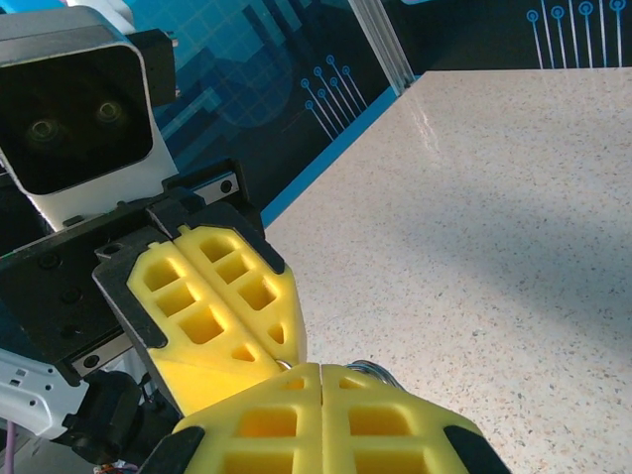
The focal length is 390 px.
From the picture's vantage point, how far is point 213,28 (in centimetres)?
67.3

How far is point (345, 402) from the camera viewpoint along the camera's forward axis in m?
0.071

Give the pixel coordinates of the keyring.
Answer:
(373,370)

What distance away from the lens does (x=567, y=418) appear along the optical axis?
0.994 ft

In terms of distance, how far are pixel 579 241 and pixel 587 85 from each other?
27.3 centimetres

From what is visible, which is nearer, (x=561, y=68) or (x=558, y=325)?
(x=558, y=325)

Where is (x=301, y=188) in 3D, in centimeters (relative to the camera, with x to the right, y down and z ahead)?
(-3.0, -9.8, 79.6)

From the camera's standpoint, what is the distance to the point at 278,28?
724 mm

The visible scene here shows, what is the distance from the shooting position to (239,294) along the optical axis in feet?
0.398

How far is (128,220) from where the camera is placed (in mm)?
141

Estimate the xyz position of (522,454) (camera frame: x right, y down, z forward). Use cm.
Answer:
(16.4, 17.3, 30.3)

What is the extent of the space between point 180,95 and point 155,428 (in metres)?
0.529

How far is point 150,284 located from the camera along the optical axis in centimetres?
12.2

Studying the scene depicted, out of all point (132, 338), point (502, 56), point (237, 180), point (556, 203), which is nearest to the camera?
point (132, 338)

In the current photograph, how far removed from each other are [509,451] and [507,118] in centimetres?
46.0

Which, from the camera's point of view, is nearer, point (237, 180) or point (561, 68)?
point (237, 180)

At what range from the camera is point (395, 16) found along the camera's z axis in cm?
76.9

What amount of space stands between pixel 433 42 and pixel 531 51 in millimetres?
200
